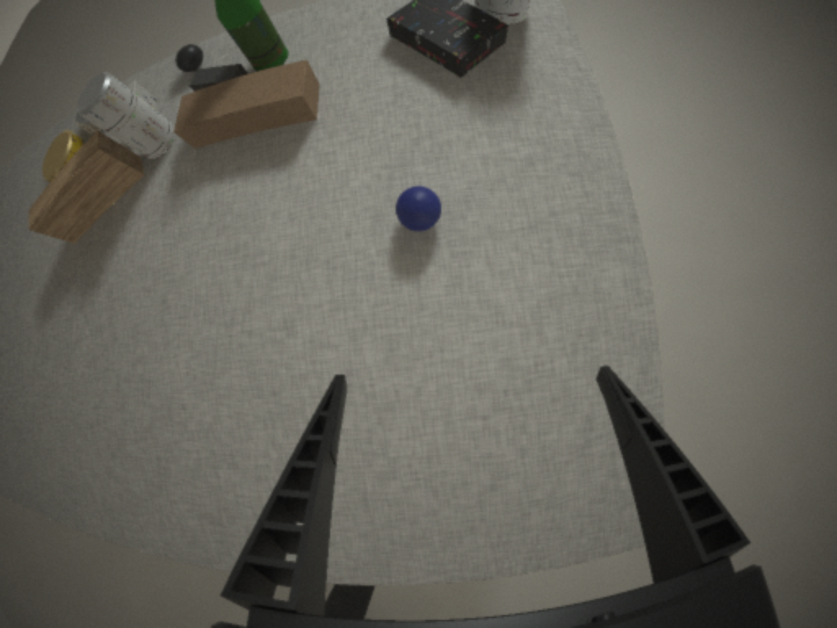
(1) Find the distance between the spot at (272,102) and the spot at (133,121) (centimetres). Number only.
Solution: 17.0
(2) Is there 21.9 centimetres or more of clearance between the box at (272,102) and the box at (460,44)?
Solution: Nope
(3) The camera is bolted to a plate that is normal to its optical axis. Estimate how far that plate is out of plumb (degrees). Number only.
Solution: 84
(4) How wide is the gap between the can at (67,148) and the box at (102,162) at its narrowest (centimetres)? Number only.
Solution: 8.7
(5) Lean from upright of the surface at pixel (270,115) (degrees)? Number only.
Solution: 0
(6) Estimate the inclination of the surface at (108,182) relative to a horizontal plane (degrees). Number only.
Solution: 90
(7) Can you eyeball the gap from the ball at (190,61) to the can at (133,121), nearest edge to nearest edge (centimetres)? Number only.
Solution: 7.4
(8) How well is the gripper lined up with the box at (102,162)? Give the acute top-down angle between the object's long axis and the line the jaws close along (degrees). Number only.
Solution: 27
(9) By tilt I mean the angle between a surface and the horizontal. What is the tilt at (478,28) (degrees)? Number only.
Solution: 0
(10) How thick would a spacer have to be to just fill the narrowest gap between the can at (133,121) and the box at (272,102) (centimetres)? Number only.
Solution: 3.6
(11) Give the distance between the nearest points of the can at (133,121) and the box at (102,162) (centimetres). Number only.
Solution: 1.0
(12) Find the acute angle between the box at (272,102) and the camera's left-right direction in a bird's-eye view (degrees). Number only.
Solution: 3
